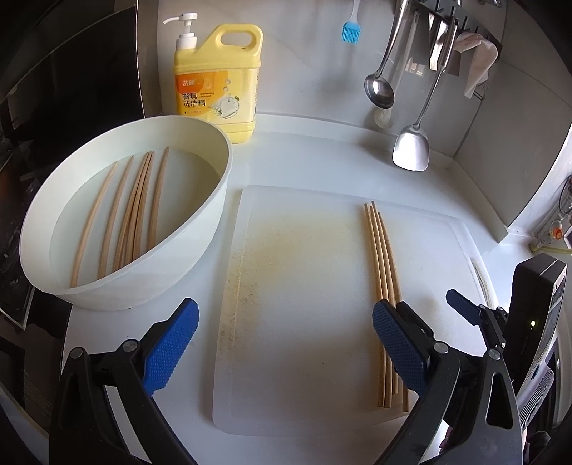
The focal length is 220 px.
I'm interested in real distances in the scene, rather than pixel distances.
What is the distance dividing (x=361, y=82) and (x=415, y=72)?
0.13m

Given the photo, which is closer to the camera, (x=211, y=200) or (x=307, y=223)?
(x=211, y=200)

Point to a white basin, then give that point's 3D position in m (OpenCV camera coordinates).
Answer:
[200, 229], at (-0.067, -0.008, 0.164)

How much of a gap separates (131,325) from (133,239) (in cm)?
8.7

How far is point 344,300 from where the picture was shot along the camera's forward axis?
19.5 centimetres

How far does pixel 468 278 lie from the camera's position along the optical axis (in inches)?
9.16

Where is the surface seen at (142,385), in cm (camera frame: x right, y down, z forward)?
(-4.5, 4.5, 4.6)

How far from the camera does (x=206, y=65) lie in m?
0.23

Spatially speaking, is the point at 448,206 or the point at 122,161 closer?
the point at 122,161

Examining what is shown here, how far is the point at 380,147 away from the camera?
439 millimetres

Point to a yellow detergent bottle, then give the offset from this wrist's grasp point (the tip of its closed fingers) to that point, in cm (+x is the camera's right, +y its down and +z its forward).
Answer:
(218,93), offset (-10.4, -26.0, 14.3)

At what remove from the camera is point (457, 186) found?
0.42 metres

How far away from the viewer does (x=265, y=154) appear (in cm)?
35.0

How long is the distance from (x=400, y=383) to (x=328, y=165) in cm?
33.1

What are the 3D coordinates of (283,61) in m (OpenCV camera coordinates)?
(-0.005, -0.325, 0.304)

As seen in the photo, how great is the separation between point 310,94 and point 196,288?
39.5 cm

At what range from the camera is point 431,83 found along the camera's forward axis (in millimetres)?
305

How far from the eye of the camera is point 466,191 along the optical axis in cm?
41.9

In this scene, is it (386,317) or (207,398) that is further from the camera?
(207,398)

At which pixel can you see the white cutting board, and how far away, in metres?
(304,393), 0.141 metres
